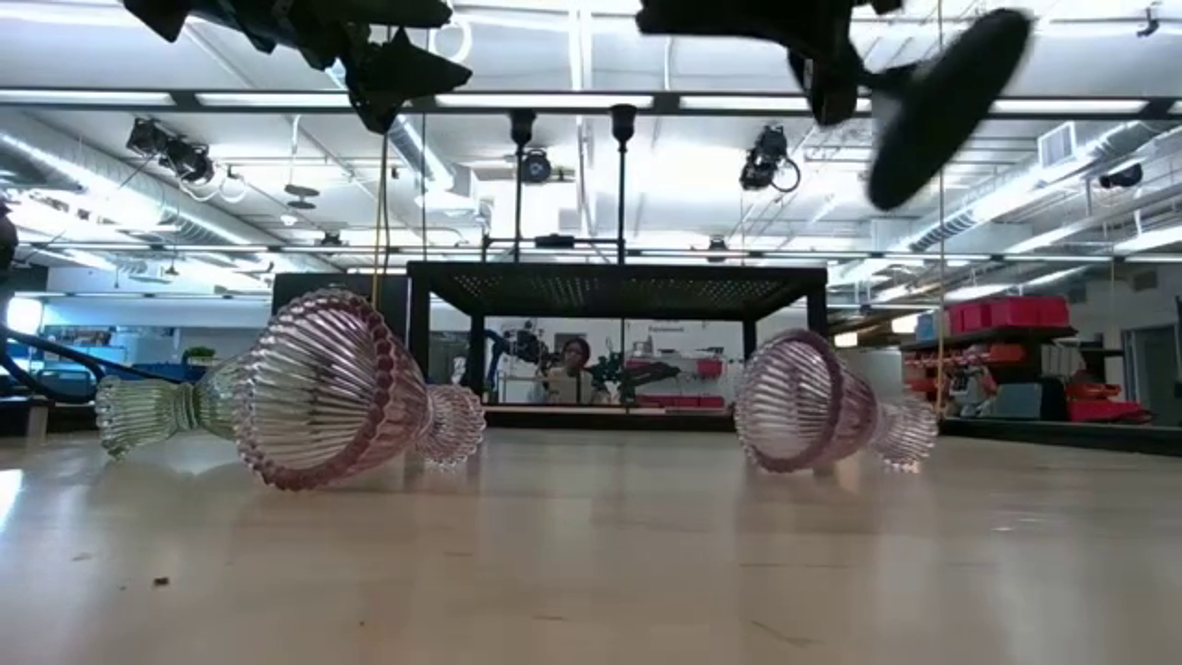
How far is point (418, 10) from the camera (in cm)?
34.1
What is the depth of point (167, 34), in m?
0.403
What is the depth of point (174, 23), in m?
0.405
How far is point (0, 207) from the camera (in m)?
0.404
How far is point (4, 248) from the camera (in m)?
0.406
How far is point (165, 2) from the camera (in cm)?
39.4
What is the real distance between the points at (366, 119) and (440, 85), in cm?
7.9
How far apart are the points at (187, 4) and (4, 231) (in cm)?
19.8
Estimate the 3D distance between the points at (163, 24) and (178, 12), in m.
0.015
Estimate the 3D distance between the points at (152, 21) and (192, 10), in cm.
2.7
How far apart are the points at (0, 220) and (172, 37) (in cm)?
17.0
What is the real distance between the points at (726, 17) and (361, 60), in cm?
27.7
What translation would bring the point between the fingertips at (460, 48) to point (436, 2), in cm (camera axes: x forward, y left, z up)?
-2.8, 0.8, 1.3
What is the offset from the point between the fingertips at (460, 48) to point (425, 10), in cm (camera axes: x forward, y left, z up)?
-3.0, 1.3, 0.8
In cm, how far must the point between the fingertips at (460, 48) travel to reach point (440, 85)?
3.5
